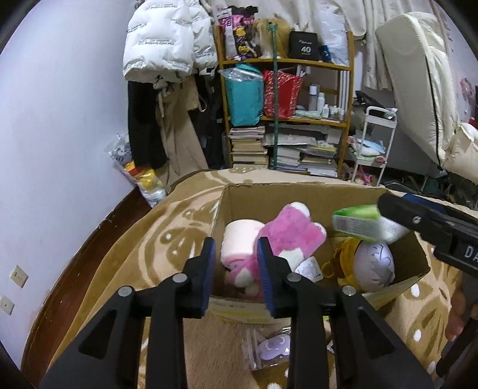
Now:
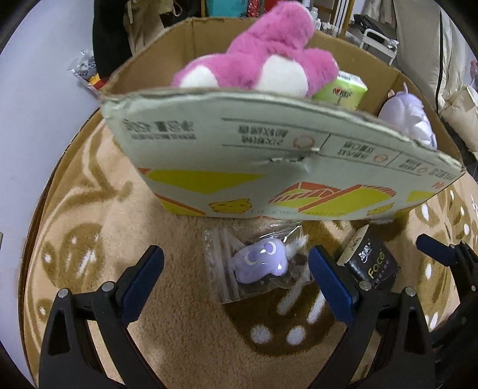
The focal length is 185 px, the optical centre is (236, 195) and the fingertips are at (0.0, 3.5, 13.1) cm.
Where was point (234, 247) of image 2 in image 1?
[259, 340]
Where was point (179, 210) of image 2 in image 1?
[226, 320]
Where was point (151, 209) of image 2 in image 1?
[205, 317]
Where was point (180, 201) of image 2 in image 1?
[229, 318]
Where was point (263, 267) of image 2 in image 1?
[276, 351]
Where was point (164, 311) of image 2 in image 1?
[211, 377]
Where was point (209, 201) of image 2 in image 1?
[246, 318]
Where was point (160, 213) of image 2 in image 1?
[211, 319]
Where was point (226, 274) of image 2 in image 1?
[254, 355]
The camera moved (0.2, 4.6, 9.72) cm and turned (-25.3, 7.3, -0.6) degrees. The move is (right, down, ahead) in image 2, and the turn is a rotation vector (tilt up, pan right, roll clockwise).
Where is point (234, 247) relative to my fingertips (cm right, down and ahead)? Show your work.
Match in image 1: (259, 340)
Lens distortion: too large to triangulate
Depth by eye ≈ 13.5 cm
Right of the camera = (x - centre x) · depth / focal length = (234 - 236) · 13.5 / 185 = -0.1 cm
Down from the camera = (y - centre y) · depth / focal length = (247 - 195) · 13.5 / 185 = 3.8 cm
From the fingertips = (right, down, depth) - fingertips = (-0.1, 3.8, 13.5) - (0.0, 3.5, 13.1) = (-0.1, 0.3, 0.4) cm
Between the fingers? yes
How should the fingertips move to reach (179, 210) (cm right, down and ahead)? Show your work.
Match in image 1: (226, 320)
Lens distortion: significant, but it mostly cancels in the depth
Without the rotation = (226, 320) rotated by (25.3, -7.3, 0.6) degrees = (205, 224)
Disparity in x = 205 - 179 = 26 px
Pixels from centre = 205 - 236 = -31 px
Depth = (focal length · move right - pixels from centre · move ahead) / disparity = (185 · 0.2 - (-31) · 9.72) / 26 = (37 - (-301.32)) / 26 = 338.32 / 26 = 13.0 cm
Right of the camera ≈ -4.2 cm
Down from the camera ≈ 1.1 cm
From the fingertips = (right, down, depth) - fingertips = (-4.2, 1.1, 13.0) - (0.0, 3.5, 13.1) = (-4.2, -2.4, -0.1) cm
Between the fingers? no
